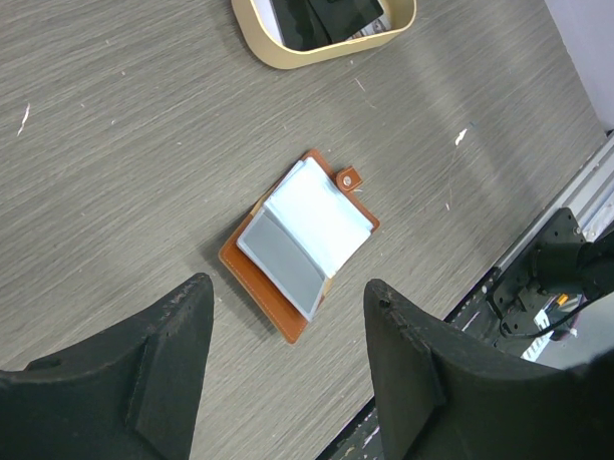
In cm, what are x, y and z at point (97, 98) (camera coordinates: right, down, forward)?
(-16.6, -10.4, 33.6)

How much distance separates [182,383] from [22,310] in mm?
263

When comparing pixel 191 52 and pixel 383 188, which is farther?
pixel 383 188

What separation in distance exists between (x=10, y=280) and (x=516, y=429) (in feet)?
1.118

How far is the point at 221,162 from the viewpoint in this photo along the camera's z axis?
1.246 feet

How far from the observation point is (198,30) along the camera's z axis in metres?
0.380

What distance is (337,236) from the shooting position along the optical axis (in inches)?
16.36

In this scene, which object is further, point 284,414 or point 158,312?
point 284,414

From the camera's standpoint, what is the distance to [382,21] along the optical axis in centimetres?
46.2

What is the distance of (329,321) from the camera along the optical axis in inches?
16.46

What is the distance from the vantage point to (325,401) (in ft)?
1.340

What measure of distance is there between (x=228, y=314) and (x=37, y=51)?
0.254 m

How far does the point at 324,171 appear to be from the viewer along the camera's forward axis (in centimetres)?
42.3

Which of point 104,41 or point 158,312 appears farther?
point 104,41

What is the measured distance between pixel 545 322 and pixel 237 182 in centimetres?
43.1

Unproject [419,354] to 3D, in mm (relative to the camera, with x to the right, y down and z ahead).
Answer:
(21, 23, 80)

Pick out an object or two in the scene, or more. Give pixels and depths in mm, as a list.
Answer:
- card holder (254,288): 344 mm
- grey card (285,261): 371 mm
- white leaf (325,212): 413 mm

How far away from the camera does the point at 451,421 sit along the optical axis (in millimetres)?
65
